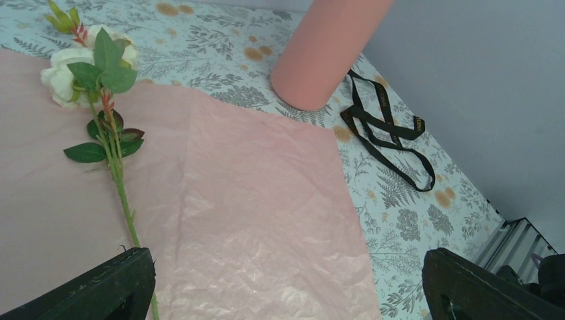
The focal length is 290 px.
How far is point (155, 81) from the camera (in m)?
0.437
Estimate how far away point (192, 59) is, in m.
0.499
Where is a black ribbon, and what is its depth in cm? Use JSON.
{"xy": [356, 111], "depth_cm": 60.1}
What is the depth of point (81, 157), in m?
0.324
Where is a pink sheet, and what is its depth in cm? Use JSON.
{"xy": [250, 231], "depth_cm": 36.7}
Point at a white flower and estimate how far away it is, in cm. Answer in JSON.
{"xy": [57, 77], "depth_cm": 32.9}
